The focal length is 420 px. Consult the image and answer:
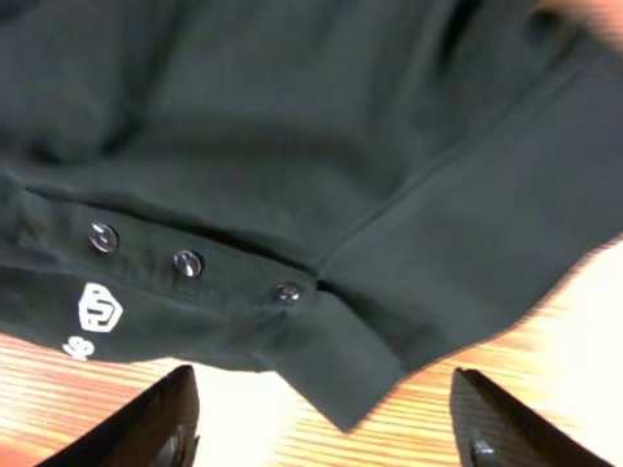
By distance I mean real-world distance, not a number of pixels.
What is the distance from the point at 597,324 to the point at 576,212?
5.5 centimetres

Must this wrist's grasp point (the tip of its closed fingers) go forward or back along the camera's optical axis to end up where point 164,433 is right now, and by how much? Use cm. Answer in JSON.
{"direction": "back", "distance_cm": 1.9}

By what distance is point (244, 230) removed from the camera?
0.165m

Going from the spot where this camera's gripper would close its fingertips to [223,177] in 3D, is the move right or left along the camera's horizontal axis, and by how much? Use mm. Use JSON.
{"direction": "left", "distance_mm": 38}

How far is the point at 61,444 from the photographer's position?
330mm

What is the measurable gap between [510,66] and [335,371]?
14.0 cm

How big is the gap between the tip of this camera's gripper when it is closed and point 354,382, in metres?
0.100

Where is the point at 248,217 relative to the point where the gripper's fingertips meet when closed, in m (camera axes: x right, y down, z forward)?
(-0.029, -0.041, 0.068)

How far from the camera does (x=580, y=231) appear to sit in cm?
15.6

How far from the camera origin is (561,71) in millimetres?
132

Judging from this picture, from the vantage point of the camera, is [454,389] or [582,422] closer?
[454,389]

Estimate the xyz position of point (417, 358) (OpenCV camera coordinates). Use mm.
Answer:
(50, 59, 197)

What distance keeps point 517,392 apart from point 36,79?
0.247 meters

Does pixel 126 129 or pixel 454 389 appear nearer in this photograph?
pixel 454 389

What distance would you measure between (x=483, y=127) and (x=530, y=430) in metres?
0.107

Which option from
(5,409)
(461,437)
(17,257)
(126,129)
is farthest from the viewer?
(5,409)

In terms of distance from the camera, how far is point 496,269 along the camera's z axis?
6.64 inches

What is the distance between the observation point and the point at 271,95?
0.511ft

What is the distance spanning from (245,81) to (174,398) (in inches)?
4.48

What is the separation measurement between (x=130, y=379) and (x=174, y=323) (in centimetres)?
11.8

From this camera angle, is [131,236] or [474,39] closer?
[474,39]

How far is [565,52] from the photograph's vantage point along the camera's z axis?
13.0 cm

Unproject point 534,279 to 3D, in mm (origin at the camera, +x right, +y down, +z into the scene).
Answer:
(92, 19, 170)

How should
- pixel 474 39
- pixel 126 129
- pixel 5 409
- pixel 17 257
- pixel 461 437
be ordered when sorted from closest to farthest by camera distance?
1. pixel 461 437
2. pixel 474 39
3. pixel 126 129
4. pixel 17 257
5. pixel 5 409

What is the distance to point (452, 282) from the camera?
0.173m

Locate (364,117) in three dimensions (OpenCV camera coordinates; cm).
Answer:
(2.0, -4.3, 15.5)

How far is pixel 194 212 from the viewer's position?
166 mm
